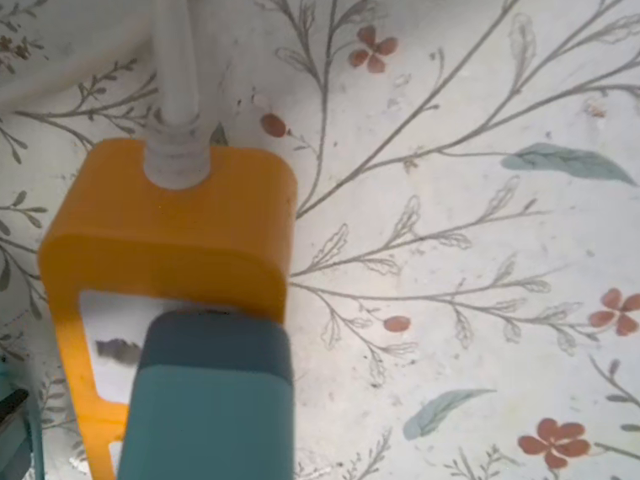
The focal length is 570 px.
(1) So how far away from us is the spot at pixel column 365, row 168 in this picture in millimeters? Answer in JSON.
Solution: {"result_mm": 173}
(2) So how far away from us is the spot at pixel column 436, row 165 in this picture in millimeters? Answer in JSON.
Solution: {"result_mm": 173}
(3) Quick one: depth of the spot at pixel column 89, row 277 in millimeters? Answer in JSON.
Solution: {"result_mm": 111}
